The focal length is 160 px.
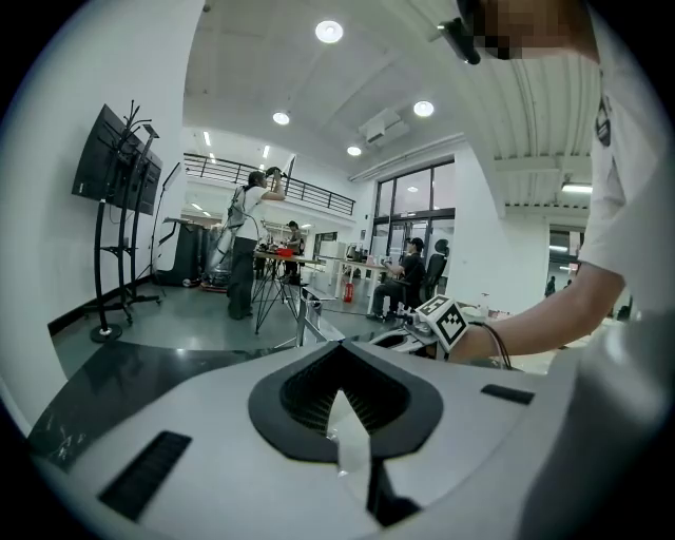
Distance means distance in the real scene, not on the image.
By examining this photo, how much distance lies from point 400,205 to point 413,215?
83.1 cm

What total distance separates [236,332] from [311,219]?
5.839 meters

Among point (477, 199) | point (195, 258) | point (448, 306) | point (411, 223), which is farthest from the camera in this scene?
point (411, 223)

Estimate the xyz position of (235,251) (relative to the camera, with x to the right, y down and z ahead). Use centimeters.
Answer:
(-102.6, -15.8, 144.9)

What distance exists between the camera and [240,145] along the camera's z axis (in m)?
4.747

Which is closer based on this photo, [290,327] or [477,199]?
[290,327]

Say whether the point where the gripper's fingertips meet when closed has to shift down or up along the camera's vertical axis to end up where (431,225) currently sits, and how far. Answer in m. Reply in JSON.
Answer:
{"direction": "up", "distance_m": 1.378}

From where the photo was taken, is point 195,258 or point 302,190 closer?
point 195,258

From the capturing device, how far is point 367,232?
6382mm

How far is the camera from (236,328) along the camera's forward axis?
4.315 ft

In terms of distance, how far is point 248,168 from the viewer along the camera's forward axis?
15.812 ft

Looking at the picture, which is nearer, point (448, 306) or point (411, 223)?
point (448, 306)

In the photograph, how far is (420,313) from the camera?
0.912 ft

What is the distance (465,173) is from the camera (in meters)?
3.272

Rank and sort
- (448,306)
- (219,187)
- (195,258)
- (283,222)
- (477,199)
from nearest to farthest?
(448,306) < (195,258) < (477,199) < (219,187) < (283,222)

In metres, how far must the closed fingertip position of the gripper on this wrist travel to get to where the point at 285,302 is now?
2.435

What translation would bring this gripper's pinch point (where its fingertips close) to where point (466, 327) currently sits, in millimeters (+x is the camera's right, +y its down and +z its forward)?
(219, 53, 116)

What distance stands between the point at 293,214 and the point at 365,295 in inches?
168.72

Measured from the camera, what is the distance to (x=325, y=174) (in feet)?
20.369

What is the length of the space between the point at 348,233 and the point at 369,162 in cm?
320.6

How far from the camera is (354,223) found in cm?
696.5

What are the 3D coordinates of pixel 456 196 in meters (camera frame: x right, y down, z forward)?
(3.238, -1.929, 3.561)

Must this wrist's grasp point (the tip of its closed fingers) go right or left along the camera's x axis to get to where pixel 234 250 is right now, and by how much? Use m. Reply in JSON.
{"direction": "left", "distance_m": 1.052}

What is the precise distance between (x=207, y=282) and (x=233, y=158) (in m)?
6.332

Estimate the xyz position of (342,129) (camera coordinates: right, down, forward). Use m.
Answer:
(0.167, -4.866, 4.582)

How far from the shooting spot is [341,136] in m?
4.940

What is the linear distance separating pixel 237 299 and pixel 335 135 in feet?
20.678
